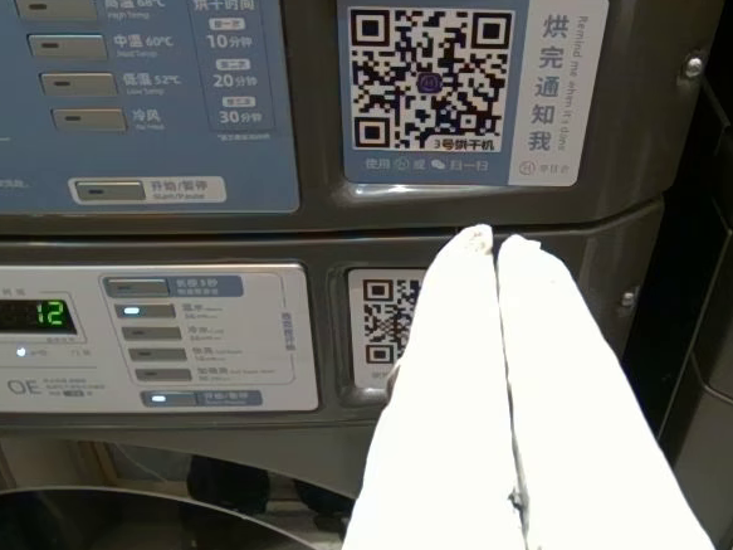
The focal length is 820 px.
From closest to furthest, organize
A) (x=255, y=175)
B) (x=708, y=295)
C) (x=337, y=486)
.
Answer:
(x=255, y=175) → (x=708, y=295) → (x=337, y=486)

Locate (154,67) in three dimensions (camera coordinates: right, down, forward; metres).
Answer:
(-0.078, -0.077, 0.318)

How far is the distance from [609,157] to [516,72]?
60 millimetres

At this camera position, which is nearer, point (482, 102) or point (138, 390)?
point (482, 102)

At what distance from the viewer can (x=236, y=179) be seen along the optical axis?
35.2cm

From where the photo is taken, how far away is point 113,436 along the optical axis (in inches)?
18.58

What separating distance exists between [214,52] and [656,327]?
32.8 cm

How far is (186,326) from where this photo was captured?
0.411m

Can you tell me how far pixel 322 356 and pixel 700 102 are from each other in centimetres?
23.2

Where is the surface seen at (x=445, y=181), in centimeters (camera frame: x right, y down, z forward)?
(3.5, -4.0, 35.8)

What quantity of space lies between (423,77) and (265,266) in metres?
0.116

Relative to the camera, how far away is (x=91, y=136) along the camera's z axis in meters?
0.339

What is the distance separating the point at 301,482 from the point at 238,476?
40 millimetres

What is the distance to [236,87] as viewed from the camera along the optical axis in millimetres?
323

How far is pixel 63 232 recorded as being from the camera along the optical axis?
0.373m

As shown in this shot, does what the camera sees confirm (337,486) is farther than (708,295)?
Yes

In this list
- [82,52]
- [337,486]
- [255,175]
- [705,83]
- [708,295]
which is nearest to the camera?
[82,52]

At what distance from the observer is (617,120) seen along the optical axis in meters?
0.340

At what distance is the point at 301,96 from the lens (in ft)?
1.077

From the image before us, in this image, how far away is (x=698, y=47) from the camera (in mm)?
338

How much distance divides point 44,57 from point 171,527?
1.210ft

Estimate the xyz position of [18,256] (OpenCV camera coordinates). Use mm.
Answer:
(-156, -8, 386)
